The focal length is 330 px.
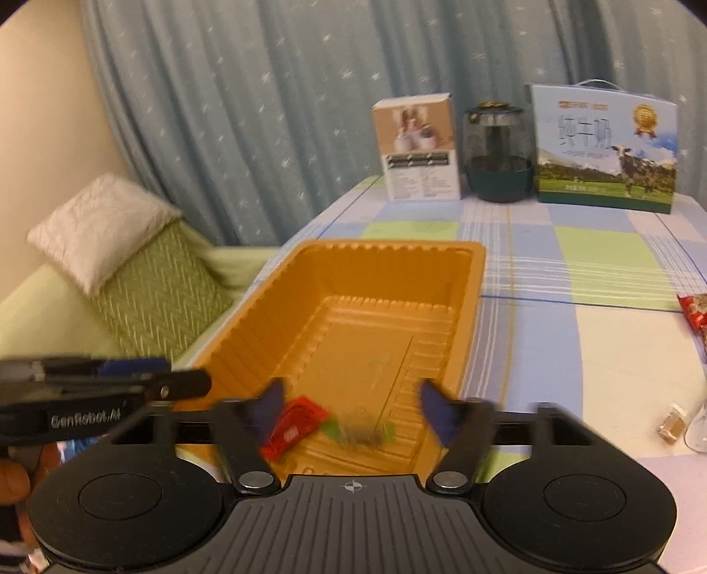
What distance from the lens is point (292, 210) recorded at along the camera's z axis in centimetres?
99.3

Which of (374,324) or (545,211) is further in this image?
(545,211)

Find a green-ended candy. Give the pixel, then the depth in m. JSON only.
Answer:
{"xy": [360, 432], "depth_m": 0.248}

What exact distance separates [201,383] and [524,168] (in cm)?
53.6

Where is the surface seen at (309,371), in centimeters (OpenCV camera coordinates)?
(-4.2, 6.4, 31.5)

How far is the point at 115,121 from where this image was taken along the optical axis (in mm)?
927

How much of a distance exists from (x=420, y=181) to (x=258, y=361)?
0.418 metres

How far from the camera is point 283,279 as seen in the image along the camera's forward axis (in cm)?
34.9

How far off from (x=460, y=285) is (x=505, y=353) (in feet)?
0.268

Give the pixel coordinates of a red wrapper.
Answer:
(694, 309)

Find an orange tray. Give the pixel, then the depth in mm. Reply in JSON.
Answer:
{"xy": [376, 264], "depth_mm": 354}

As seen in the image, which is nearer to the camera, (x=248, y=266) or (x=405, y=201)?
(x=405, y=201)

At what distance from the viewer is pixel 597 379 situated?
0.720 feet

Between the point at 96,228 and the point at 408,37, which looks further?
the point at 96,228

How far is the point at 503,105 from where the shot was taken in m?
0.422

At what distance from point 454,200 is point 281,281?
35.6 centimetres

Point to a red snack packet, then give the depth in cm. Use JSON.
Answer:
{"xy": [293, 424], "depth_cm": 24.7}

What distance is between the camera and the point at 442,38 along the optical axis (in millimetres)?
523

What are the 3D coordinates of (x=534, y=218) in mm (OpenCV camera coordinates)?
(277, -133, 438)

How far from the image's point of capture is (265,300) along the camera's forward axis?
0.326 meters

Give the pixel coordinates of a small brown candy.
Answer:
[672, 421]

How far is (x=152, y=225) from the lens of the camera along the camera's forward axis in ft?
2.919
